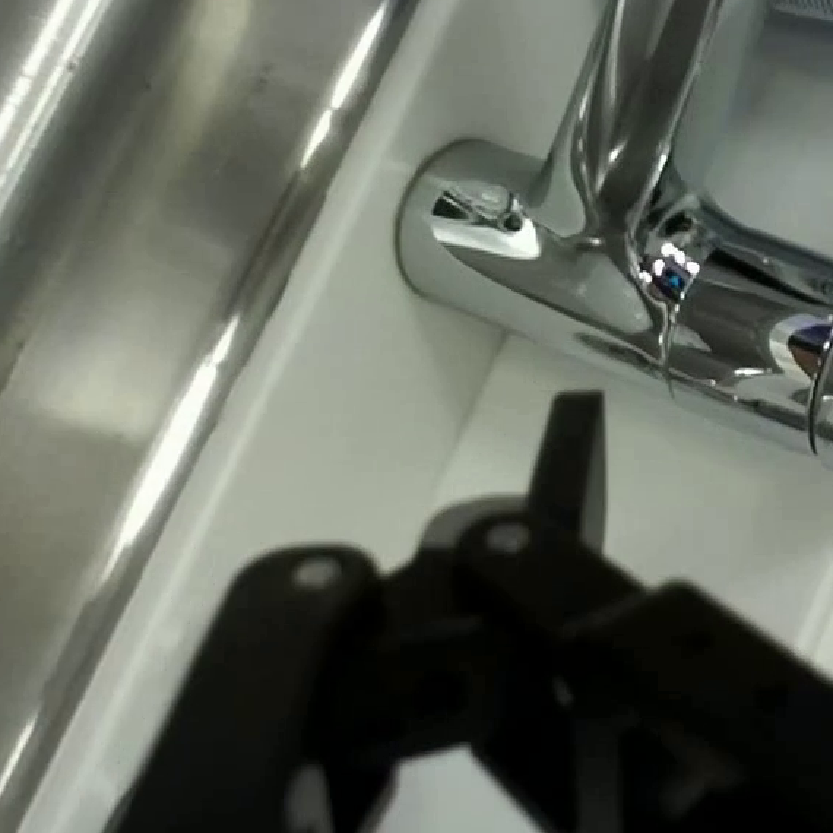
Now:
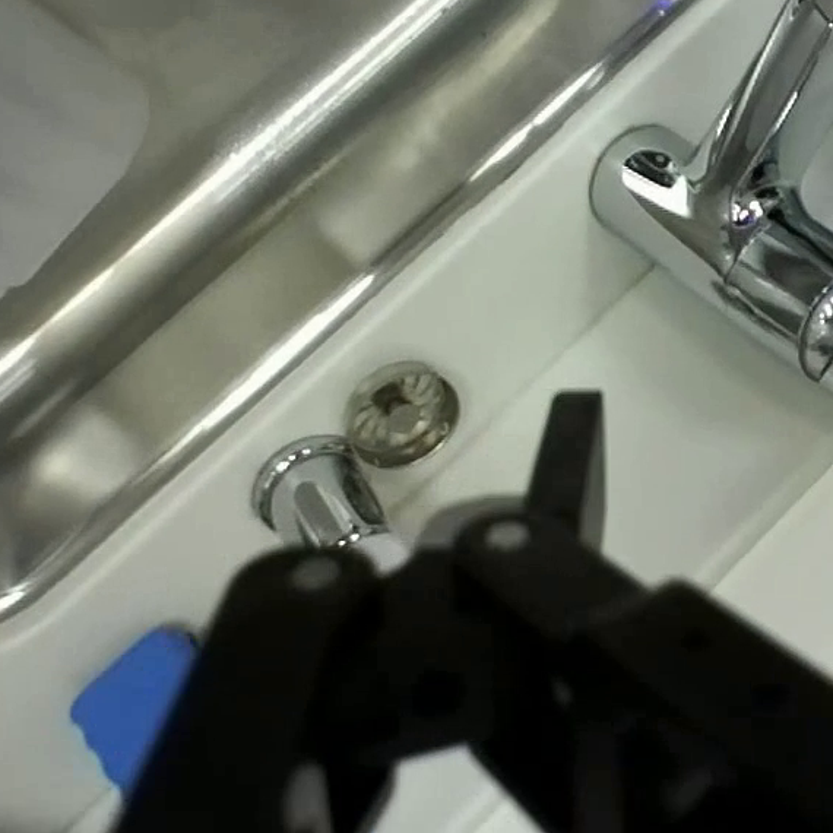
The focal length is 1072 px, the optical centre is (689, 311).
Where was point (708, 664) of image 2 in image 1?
on the gripper
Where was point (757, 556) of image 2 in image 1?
hidden
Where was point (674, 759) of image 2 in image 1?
on the gripper
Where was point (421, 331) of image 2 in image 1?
[246, 554]
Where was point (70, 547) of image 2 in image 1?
out of view
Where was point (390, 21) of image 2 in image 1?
out of view
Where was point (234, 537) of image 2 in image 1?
out of view
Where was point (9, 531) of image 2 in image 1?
out of view
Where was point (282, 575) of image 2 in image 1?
on the gripper
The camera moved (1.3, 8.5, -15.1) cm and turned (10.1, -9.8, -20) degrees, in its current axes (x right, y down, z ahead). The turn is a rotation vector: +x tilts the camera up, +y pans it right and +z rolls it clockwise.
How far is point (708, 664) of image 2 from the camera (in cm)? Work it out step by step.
In image 1: it moves with the camera, so can't triangulate
Depth ≈ 8.8 cm
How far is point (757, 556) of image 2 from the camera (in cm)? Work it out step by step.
In image 1: hidden, so can't triangulate
Depth ≈ 45.9 cm
